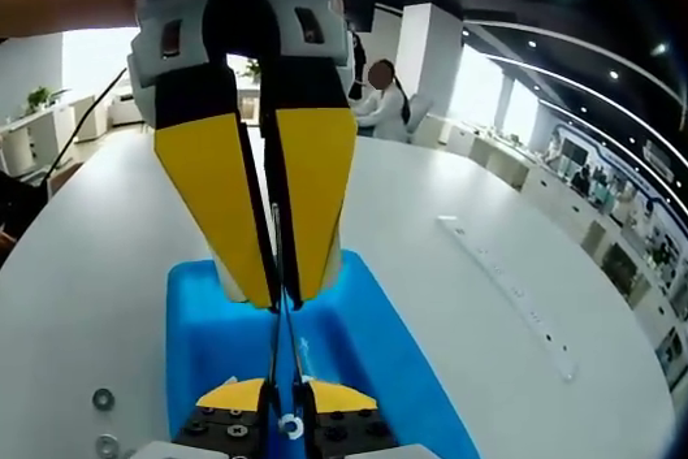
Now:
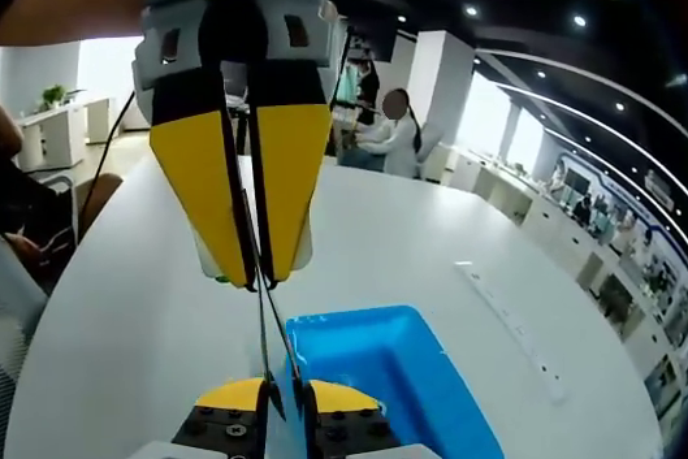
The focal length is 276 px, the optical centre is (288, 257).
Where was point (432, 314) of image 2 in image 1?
[402, 269]
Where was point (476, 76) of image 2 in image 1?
[466, 48]
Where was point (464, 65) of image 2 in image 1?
[453, 37]
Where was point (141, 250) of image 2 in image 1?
[85, 221]
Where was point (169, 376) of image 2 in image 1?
[82, 338]
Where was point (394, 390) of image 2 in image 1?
[339, 361]
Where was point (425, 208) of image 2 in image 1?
[406, 167]
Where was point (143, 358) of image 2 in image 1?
[63, 321]
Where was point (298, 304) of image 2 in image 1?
hidden
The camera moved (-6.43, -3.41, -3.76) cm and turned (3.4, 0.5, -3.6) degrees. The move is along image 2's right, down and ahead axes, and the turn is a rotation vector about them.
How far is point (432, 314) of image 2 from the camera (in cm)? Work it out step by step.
Match in image 1: (402, 269)
Lens distortion: too large to triangulate
Depth by eye ≈ 30.0 cm
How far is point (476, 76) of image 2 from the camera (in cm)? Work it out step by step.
Match in image 1: (466, 48)
Lens distortion: too large to triangulate
Depth by eye ≈ 297.1 cm
